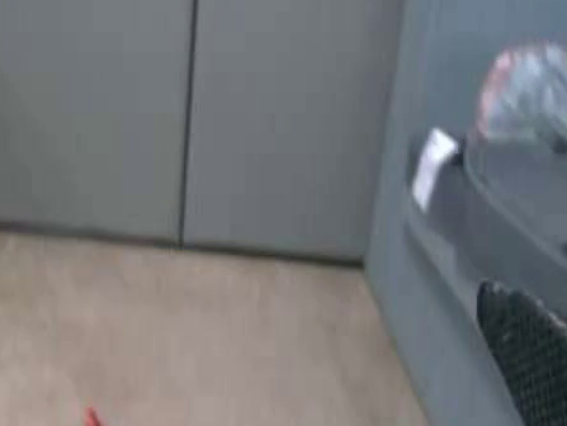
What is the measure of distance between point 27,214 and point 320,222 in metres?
0.673

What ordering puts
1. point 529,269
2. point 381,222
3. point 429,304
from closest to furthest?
point 529,269, point 429,304, point 381,222

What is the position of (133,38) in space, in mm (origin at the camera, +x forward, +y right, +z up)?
(1280, -313, 274)

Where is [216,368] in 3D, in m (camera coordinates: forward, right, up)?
(1.018, -0.112, -0.193)

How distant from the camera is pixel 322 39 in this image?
1328 mm

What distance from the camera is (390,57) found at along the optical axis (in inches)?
53.27

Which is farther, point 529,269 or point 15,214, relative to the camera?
point 15,214

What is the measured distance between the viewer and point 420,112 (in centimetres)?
118.8

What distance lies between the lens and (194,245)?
55.66 inches

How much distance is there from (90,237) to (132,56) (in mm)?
319

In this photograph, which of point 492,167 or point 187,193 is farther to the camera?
point 187,193

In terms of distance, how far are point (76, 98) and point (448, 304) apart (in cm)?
81.4

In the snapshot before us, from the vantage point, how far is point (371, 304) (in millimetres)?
1316

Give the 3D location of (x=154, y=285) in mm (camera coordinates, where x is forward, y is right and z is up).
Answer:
(1209, -258, -108)

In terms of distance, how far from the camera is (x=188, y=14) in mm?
1279

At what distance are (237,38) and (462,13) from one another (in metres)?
0.420

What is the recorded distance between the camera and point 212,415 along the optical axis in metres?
0.915

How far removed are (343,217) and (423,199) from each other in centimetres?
43.2

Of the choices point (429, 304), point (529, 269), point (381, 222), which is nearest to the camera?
point (529, 269)

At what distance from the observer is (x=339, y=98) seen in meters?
1.366

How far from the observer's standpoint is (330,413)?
981 mm

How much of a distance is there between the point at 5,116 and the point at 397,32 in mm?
836

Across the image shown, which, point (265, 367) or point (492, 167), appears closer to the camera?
point (492, 167)
